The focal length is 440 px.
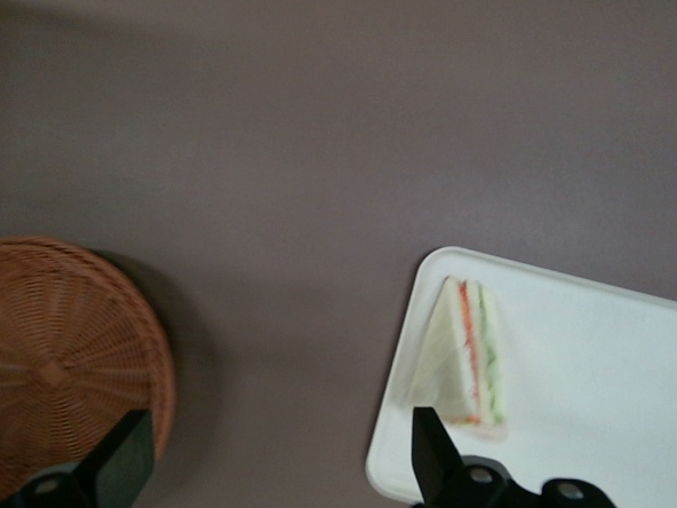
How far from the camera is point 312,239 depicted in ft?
1.503

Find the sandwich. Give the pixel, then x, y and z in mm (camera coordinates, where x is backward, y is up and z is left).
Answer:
(466, 357), at (-445, -105, -129)

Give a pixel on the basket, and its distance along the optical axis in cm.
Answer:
[52,363], 47.3 cm

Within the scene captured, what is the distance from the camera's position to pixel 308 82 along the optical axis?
45.7 cm

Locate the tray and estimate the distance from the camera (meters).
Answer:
(612, 374), 0.434 meters

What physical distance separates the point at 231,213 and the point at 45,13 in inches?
11.56

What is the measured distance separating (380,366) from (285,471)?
0.152 metres

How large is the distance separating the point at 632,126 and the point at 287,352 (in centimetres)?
41.1

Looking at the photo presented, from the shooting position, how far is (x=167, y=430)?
425 millimetres

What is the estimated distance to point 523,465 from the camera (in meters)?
0.441

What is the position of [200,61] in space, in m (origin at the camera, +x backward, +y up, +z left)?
(-0.466, 0.200, 0.144)

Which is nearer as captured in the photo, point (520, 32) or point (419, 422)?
point (419, 422)

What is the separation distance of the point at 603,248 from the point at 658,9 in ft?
0.764

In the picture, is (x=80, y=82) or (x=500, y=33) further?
(x=80, y=82)

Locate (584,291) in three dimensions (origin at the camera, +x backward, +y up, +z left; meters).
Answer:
(-0.436, -0.037, -0.245)

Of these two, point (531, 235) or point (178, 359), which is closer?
point (531, 235)

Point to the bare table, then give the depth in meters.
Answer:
[315,134], 0.457 meters

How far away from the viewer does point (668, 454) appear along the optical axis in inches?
16.95

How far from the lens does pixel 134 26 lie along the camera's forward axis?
18.55 inches

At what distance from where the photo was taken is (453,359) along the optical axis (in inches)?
17.55

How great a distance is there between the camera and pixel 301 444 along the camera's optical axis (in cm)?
46.2
